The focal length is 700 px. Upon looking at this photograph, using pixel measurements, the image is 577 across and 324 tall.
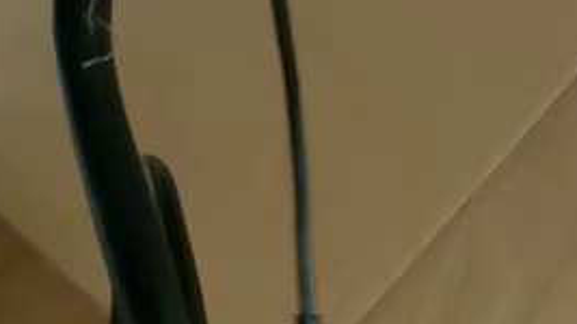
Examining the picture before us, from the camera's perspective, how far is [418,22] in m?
0.33

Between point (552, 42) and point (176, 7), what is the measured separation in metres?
0.19

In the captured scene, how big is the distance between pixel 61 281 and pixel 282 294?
22.8 cm

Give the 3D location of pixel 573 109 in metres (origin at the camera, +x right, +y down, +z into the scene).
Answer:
(0.114, -0.020, 0.307)

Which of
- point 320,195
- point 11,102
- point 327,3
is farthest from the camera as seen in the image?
point 11,102

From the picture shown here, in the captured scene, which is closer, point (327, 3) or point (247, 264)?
point (327, 3)

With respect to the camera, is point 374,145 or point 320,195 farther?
point 320,195

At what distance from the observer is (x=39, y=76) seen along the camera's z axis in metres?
0.50

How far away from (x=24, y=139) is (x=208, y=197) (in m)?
0.18

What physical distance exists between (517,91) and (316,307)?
0.617ft

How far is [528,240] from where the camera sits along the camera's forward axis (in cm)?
34.5

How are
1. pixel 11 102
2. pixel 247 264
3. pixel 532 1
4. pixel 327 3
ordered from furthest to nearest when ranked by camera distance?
pixel 11 102 → pixel 247 264 → pixel 327 3 → pixel 532 1

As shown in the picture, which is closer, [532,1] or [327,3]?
[532,1]

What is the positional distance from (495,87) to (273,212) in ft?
0.51

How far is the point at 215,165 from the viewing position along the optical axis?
43.4cm

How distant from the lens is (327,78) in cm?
36.2

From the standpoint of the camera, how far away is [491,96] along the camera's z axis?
32.4cm

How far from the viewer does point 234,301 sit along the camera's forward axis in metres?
0.48

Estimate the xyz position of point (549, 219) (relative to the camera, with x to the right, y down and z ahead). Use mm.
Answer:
(116, 27, 334)

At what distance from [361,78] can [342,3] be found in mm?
37

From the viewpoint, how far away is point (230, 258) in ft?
1.53

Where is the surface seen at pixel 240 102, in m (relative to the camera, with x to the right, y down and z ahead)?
(-0.028, -0.033, 0.400)

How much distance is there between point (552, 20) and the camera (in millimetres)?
298
